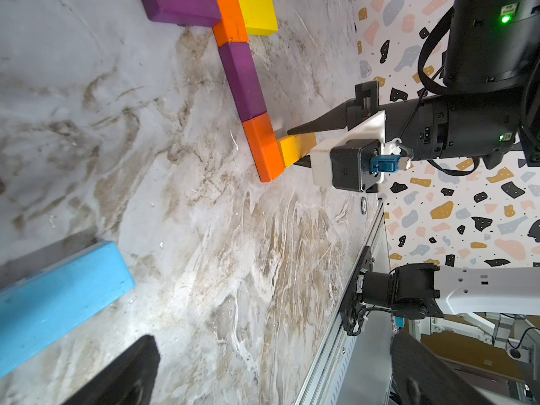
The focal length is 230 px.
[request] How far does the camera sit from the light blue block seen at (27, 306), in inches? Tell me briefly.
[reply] Depth: 4.0 inches.
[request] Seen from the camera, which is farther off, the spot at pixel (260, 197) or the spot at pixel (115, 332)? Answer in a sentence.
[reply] The spot at pixel (260, 197) is the farther one.
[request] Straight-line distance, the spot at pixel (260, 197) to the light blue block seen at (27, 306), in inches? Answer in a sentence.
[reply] It's about 7.3 inches.
